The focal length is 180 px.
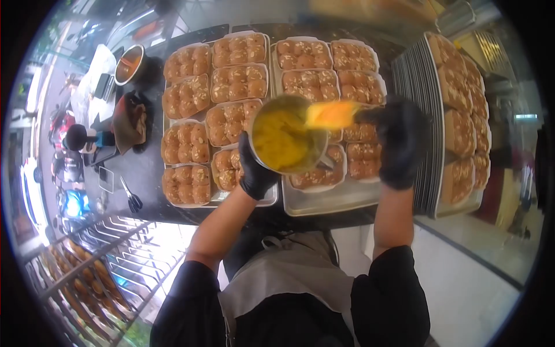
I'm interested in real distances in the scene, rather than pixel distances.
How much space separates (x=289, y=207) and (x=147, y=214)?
1.940ft

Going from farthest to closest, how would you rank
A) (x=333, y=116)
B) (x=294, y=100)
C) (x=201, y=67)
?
(x=201, y=67)
(x=294, y=100)
(x=333, y=116)

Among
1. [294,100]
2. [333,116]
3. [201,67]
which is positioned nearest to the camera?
[333,116]

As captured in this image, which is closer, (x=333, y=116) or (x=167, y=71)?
(x=333, y=116)

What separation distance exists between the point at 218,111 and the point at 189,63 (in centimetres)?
22.8

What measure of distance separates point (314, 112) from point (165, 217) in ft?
2.177

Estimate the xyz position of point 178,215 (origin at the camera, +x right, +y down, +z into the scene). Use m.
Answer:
(-0.378, 0.173, 0.578)

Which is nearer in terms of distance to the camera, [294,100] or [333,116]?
[333,116]

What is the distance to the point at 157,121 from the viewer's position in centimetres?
55.3

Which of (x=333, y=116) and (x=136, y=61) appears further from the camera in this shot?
(x=136, y=61)

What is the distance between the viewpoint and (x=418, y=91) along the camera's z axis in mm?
390

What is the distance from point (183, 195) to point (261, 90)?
0.416 meters

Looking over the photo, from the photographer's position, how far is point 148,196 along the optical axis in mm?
569

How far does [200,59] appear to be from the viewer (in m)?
0.461

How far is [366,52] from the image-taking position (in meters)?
0.472

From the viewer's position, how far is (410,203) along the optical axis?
0.243 meters

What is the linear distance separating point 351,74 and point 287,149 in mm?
386

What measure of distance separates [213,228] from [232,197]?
76mm

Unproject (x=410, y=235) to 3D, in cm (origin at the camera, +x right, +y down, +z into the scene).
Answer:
(28.6, 14.2, 28.5)

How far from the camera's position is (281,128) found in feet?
1.071

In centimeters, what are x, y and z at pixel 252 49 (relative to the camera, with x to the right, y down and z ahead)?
(-8.4, -39.2, 47.5)

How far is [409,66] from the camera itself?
40.0 cm

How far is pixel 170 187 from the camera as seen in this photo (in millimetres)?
508
